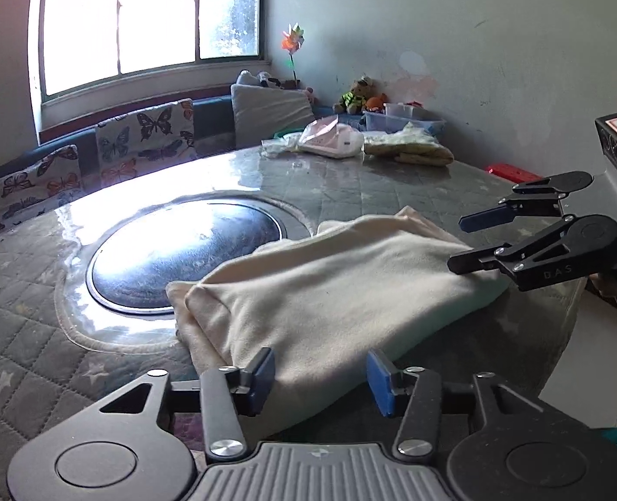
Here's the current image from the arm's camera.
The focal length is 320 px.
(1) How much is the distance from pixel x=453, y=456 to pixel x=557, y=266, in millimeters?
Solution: 176
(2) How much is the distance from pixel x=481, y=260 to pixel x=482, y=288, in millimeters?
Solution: 27
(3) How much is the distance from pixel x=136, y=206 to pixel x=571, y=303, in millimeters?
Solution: 590
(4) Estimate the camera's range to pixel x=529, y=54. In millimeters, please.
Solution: 1123
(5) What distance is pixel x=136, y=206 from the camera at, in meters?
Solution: 0.456
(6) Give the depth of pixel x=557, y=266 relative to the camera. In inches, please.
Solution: 6.4
